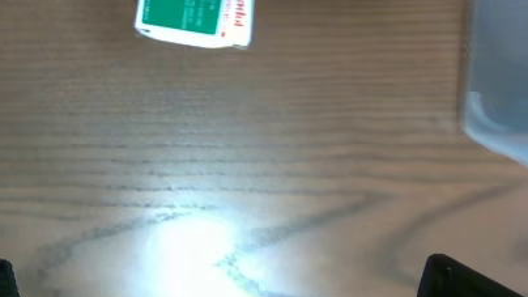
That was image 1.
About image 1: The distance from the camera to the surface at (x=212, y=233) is 244mm.
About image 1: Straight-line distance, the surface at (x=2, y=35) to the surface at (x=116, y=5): 59mm.
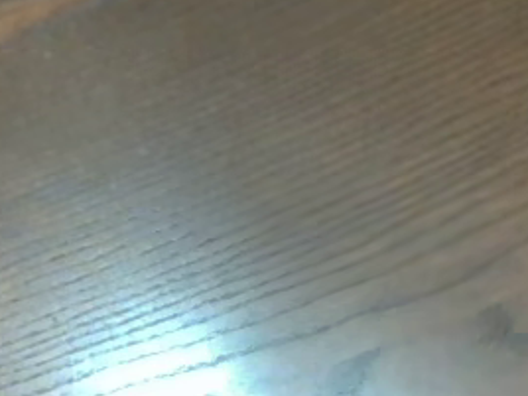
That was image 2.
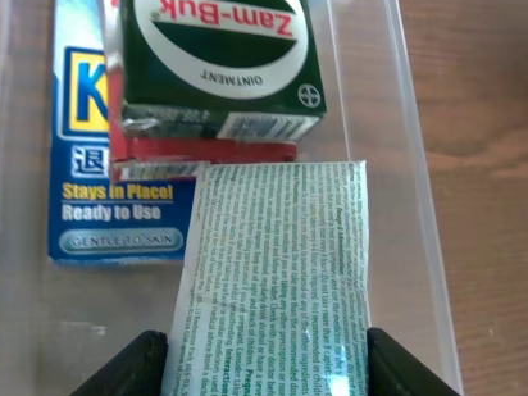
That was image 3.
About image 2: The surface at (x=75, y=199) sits 273mm from the camera.
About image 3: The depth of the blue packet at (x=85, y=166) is 161mm.
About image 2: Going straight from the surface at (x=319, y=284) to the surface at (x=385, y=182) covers 53mm.
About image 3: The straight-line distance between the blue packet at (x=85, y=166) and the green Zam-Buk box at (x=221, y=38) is 76mm.
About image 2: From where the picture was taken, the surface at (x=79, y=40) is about 259mm away.
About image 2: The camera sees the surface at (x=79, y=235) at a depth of 277mm.
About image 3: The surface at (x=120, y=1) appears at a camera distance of 121mm.
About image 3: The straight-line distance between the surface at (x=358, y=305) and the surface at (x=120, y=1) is 107mm.
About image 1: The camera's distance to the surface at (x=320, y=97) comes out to 236mm.
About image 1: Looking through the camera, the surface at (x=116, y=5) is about 201mm away.
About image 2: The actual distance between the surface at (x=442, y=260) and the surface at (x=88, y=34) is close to 180mm.
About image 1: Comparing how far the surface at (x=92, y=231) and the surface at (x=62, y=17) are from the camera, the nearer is the surface at (x=62, y=17).
